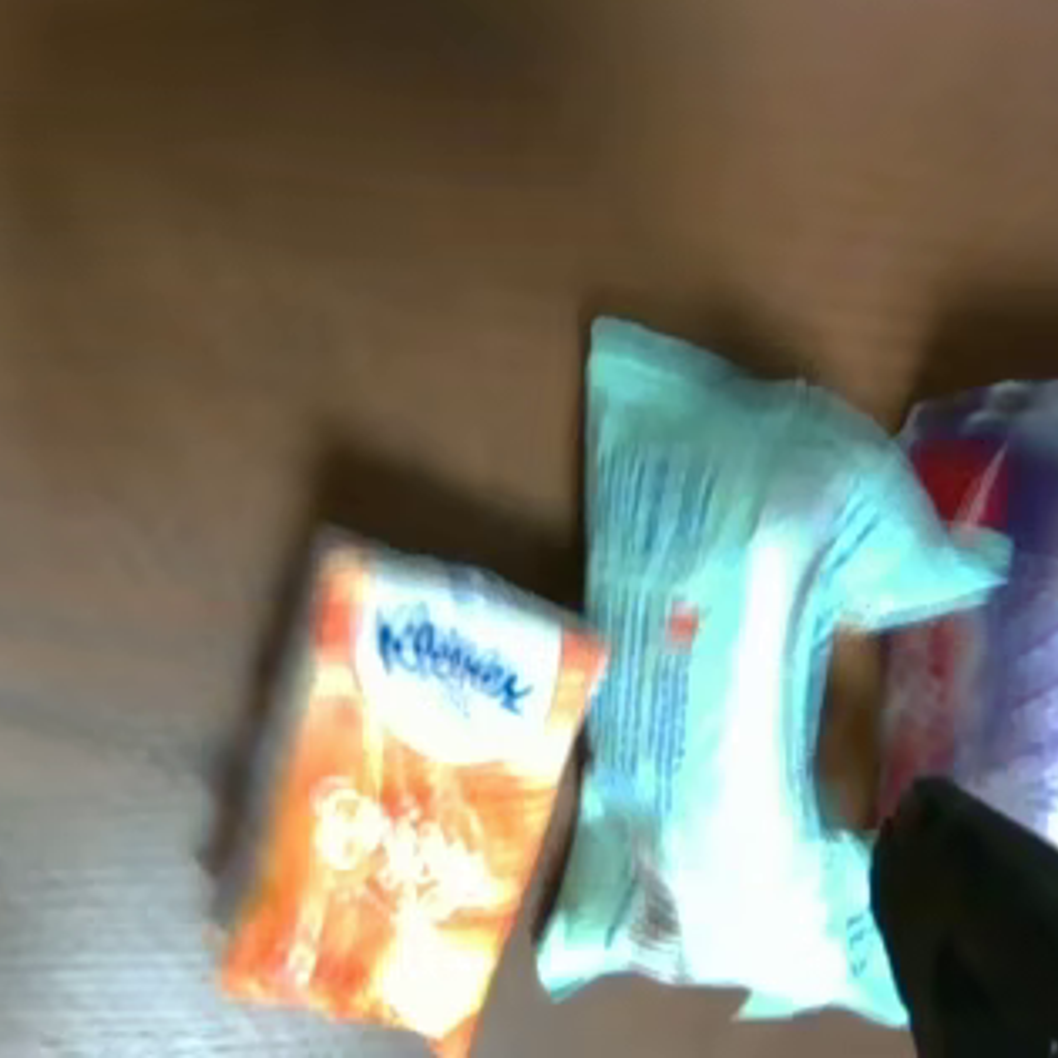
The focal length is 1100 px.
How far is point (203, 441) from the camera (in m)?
0.193
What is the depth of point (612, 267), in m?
0.211
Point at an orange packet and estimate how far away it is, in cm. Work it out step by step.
Location: (451, 670)
Endpoints: (284, 765), (543, 836)
Size in the image = sqrt((543 - 284)^2 + (836 - 765)^2) = 269 px
Physical size ≈ 4.4 cm
Depth = focal length * physical size / size in the image = 1100 * 4.4 / 269 = 18.0 cm
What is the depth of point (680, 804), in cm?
17.5
